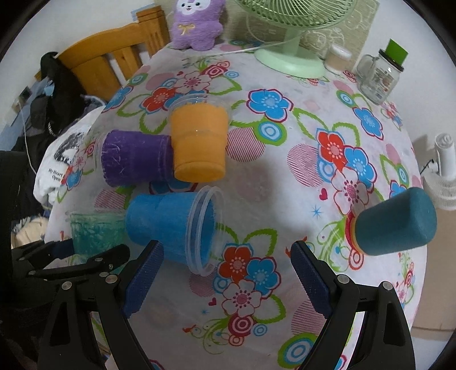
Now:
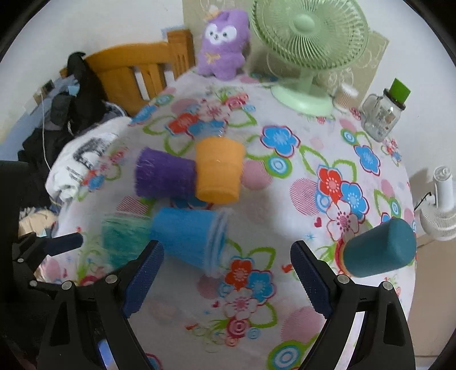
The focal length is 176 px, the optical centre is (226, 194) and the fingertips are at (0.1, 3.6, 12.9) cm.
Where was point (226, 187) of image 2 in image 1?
[208, 162]
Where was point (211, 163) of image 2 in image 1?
[187, 134]
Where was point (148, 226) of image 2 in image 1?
[114, 220]
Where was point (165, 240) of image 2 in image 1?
[142, 233]
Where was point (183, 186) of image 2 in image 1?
[159, 167]
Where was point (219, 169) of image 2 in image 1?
[197, 140]
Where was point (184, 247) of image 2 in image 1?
[164, 239]
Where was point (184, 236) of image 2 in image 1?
[162, 229]
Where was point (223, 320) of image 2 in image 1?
[223, 319]
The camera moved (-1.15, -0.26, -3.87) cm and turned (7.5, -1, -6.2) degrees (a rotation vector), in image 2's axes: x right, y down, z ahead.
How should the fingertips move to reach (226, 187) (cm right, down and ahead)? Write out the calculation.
Same point in image 1: (208, 162)
Lens distortion: small
With the camera's turn undone = (208, 162) rotated by (-7.5, 1, 6.2) degrees = (214, 184)
Shift in x = 214 - 226 = -12 px
Pixels from centre = 214 - 226 = -12 px
Depth = (focal length * move right - pixels from centre * move ahead) / shift = (176 * (-1.15) - (-12) * (-3.87)) / (-12) = (-202.4 - 46.44) / (-12) = -248.84 / (-12) = 20.7 cm
Right of the camera = (x - centre x) * depth / focal length = (226 - 226) * 20.7 / 176 = 0.0 cm
Down from the camera = (y - centre y) * depth / focal length = (187 - 194) * 20.7 / 176 = -0.8 cm
From the fingertips = (right, down, depth) - fingertips = (0.0, -0.8, 20.7) - (0.1, 3.6, 12.9) = (-0.1, -4.4, 7.8) cm
Between the fingers? no
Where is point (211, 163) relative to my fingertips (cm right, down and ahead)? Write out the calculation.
Same point in image 1: (187, 134)
Lens distortion: too large to triangulate
Depth by eye: about 20.6 cm
Right of the camera = (x - centre x) * depth / focal length = (211 - 226) * 20.6 / 176 = -1.8 cm
Down from the camera = (y - centre y) * depth / focal length = (163 - 194) * 20.6 / 176 = -3.6 cm
From the fingertips = (right, down, depth) - fingertips = (-1.8, -3.6, 20.6) - (0.1, 3.6, 12.9) = (-1.9, -7.2, 7.7) cm
Between the fingers? no
